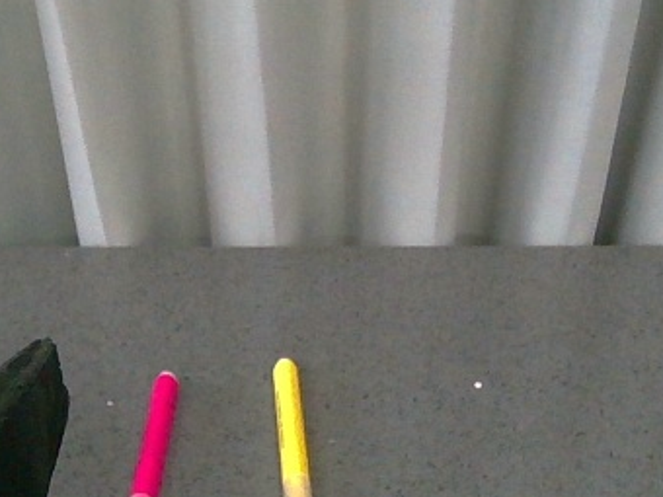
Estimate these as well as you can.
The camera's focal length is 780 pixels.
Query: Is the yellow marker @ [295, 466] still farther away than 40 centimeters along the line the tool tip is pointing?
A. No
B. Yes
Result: A
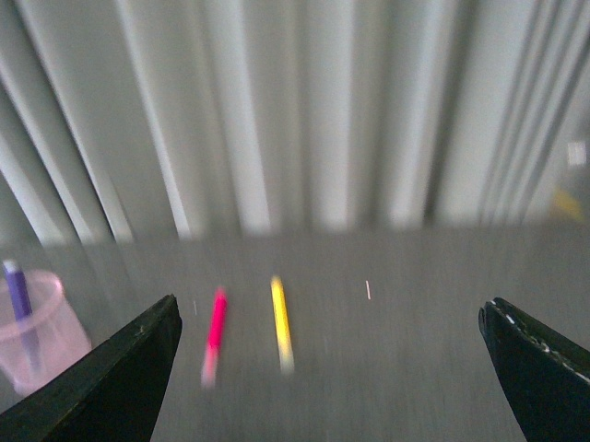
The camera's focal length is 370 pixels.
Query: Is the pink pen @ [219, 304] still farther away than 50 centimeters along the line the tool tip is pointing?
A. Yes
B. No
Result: B
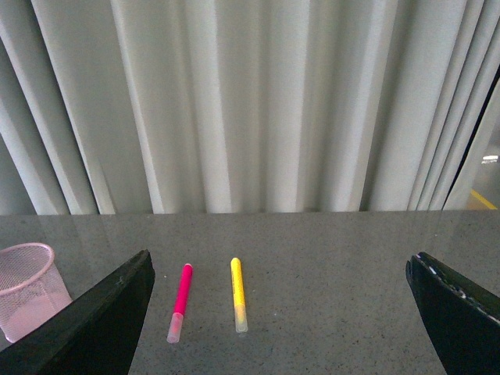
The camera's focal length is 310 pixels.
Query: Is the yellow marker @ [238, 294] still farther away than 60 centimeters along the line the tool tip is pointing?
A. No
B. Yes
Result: A
